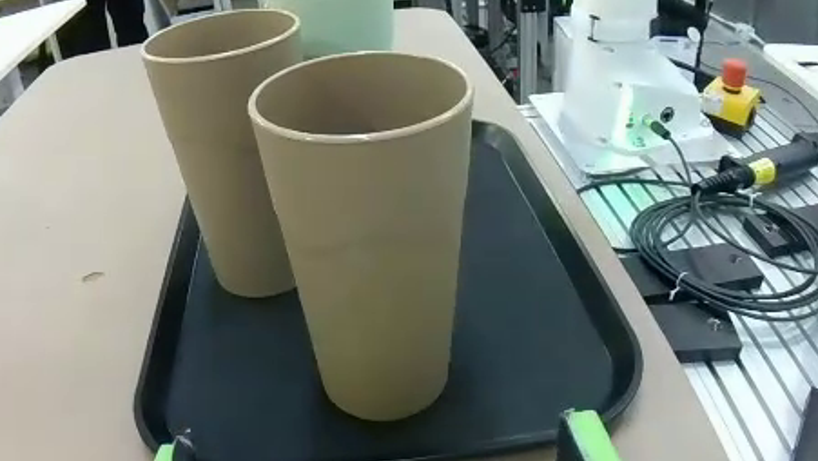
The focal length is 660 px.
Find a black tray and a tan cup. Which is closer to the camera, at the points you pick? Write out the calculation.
Black tray: pixel (543, 342), depth ~ 34.6 cm
Tan cup: pixel (358, 142), depth ~ 21.2 cm
Depths: 21.2 < 34.6
Answer: tan cup
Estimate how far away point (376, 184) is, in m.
0.22
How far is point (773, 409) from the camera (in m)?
0.44
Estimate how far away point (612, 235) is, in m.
0.66
